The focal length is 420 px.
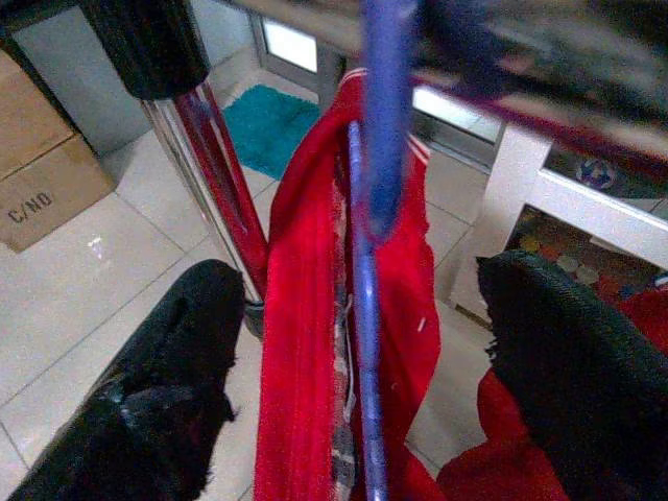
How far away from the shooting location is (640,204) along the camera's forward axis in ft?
1.756

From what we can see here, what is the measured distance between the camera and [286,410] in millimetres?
136

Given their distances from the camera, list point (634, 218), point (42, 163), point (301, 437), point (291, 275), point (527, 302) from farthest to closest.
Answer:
point (42, 163) > point (634, 218) > point (291, 275) > point (301, 437) > point (527, 302)

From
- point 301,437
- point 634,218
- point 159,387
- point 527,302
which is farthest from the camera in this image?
point 634,218

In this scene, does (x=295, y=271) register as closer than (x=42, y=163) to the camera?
Yes

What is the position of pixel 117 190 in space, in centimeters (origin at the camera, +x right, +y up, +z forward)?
(-66.6, 16.6, 127.1)

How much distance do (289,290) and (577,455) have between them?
0.113 meters

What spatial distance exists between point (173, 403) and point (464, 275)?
831 millimetres

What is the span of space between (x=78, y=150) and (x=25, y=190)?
167mm

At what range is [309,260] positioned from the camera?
0.168 metres

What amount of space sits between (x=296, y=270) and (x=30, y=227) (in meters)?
1.289

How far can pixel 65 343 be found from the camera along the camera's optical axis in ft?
3.284

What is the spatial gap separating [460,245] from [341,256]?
94.5 centimetres

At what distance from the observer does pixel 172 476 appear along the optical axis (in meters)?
0.062

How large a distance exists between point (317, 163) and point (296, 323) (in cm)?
6.2

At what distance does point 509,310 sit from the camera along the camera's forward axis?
0.090m

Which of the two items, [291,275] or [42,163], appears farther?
[42,163]

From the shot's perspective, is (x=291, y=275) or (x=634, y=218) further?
(x=634, y=218)

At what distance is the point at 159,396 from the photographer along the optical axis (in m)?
0.062

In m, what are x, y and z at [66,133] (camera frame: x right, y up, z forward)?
(-0.706, 0.292, 1.087)

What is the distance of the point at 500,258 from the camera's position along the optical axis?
96 mm

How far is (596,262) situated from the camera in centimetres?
66.5

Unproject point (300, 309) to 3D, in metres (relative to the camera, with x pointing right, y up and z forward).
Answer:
(-0.014, -0.025, 0.160)
